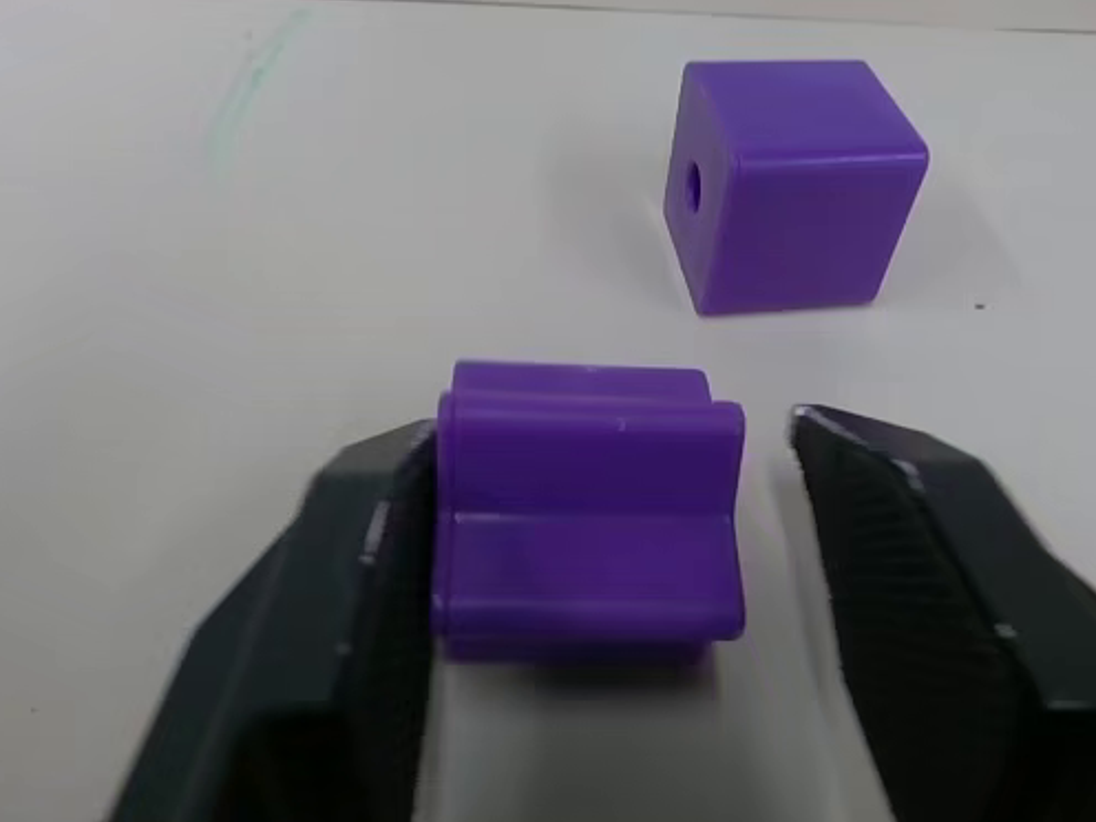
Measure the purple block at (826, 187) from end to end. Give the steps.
True size ≈ 3.9 cm
Endpoints: (668, 187), (918, 187)
Apparent size = 918 - 668 = 250 px
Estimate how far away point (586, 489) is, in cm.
9.1
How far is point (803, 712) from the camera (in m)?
0.092
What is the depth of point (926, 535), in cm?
6.9
